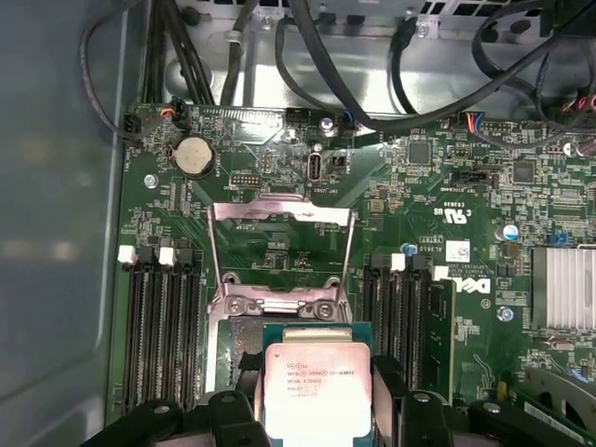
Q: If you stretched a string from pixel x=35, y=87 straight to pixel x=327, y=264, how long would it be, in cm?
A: 15.0
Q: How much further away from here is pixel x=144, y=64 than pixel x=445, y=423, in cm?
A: 12.9
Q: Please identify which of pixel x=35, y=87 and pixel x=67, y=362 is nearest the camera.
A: pixel x=35, y=87
